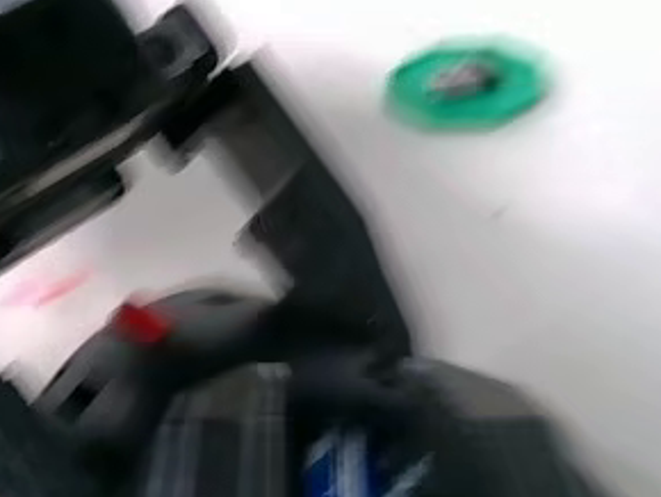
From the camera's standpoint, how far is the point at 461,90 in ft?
0.884

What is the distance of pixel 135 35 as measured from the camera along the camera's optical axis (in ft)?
0.459

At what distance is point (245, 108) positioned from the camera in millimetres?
159

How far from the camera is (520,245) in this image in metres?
0.213

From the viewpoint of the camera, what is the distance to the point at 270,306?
162 mm

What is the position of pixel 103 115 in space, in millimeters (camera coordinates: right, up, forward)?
(-34, 20, 136)

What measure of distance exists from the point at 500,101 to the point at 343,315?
0.127 metres

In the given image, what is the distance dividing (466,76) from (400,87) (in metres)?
0.020

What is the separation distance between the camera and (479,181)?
0.236 m

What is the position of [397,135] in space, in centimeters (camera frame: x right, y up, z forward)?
(1.9, 3.2, 25.9)

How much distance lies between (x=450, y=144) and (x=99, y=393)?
137 mm

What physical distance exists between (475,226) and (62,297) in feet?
0.333

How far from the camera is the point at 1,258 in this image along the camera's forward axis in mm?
152

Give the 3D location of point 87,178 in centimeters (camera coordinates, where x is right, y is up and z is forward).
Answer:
(-4.2, 1.2, 15.5)

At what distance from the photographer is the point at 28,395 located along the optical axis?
0.428 feet

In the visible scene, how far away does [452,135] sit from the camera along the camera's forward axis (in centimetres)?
25.5
